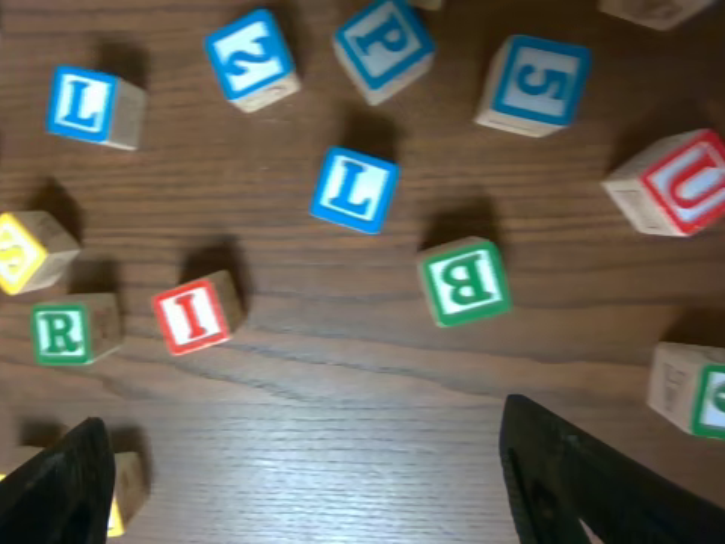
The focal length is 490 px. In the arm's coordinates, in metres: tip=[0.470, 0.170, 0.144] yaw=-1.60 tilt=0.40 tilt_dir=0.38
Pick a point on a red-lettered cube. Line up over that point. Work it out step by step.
Red-lettered cube: pixel (683, 183)
Going straight down, the gripper lands at: (342, 321)
Gap right in the picture ≈ 0.130 m
Gap up in the picture ≈ 0.063 m
Picture right, in the arm's axes = (cos(yaw), sin(yaw)) = (cos(-1.60), sin(-1.60)) = (-0.029, -1.000)
Picture up, in the arm's axes = (-sin(yaw), cos(yaw)) = (1.000, -0.029)
Move = gap right × picture right + gap up × picture up = 0.130 × (-0.029, -1.000) + 0.063 × (1.000, -0.029) = (0.059, -0.132) m
Target = tip + move = (0.470, 0.170) + (0.059, -0.132) = (0.529, 0.038) m
Length of the move = √(0.059² + (-0.132)²) = 0.145 m
Lined up to begin with (within 0.02 m)? 0.145 ≥ 0.02, so no
